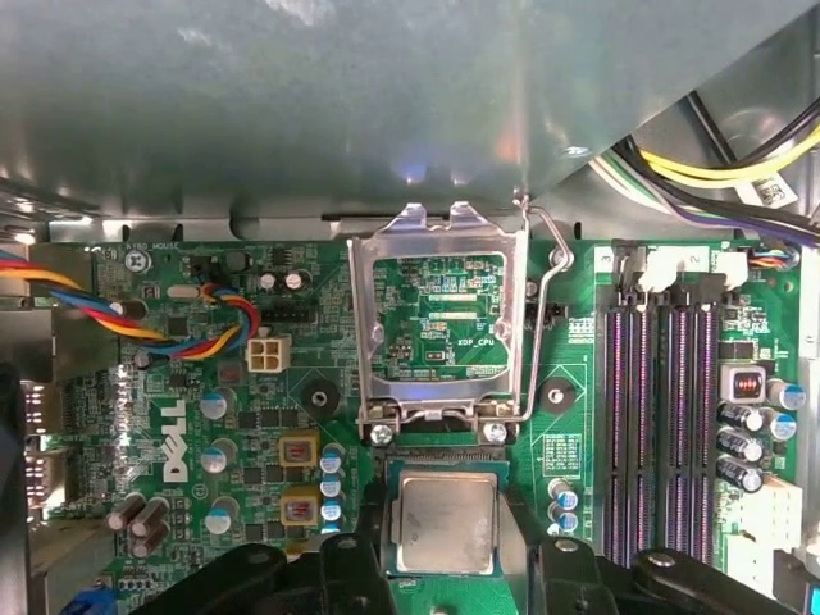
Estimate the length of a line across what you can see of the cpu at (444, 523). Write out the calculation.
Real span: about 3.4 cm
Opposite edges: (444, 575), (446, 471)
Span in the image = sqrt((446 - 444)^2 + (575 - 471)^2) = 104 px
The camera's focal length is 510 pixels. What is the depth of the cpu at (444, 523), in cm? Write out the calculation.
Distance = focal length * real span / span in the image = 510 * 3.4 / 104 = 16.7 cm
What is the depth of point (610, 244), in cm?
15.7
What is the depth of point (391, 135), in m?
0.079
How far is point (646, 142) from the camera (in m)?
0.168
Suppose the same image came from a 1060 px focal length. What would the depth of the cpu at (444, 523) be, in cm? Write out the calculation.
Distance = focal length * real span / span in the image = 1060 * 3.4 / 104 = 34.7 cm
